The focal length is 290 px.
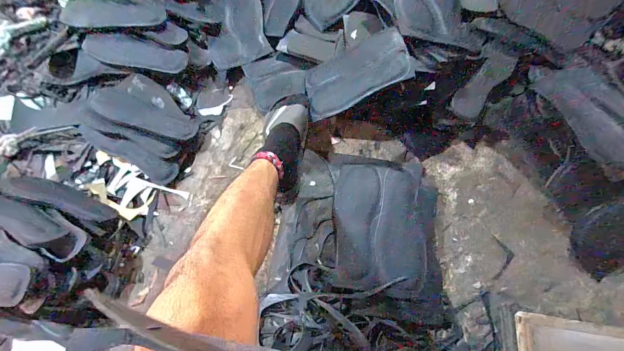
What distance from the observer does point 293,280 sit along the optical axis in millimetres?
548

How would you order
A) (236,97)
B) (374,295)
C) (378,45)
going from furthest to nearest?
(236,97), (378,45), (374,295)

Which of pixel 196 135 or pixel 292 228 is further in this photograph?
pixel 196 135

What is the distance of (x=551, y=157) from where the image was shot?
61.8 centimetres

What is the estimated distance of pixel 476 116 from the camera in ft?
2.22

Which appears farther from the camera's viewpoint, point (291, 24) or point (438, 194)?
point (291, 24)

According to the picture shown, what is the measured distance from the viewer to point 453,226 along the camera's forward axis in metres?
0.61

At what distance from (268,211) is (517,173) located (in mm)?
567

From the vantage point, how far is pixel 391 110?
661 mm

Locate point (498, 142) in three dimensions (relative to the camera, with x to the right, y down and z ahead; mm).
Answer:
(428, -76, 664)

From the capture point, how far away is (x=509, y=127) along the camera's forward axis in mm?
654

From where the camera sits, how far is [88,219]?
2.010 ft

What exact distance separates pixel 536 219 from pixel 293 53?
0.68 metres

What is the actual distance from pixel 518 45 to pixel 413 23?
27.4 centimetres

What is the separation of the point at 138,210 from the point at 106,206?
0.07 meters

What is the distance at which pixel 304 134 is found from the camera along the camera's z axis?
659mm

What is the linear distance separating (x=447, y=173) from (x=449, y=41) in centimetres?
30.1

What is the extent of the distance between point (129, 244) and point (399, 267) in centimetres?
56.9

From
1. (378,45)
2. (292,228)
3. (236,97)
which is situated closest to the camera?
(292,228)

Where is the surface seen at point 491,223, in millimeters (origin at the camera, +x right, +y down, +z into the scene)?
(377, 102, 608)

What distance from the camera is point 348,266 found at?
0.54 meters

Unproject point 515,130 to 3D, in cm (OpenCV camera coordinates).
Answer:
(45.9, -10.3, 65.2)

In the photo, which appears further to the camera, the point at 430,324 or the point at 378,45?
the point at 378,45
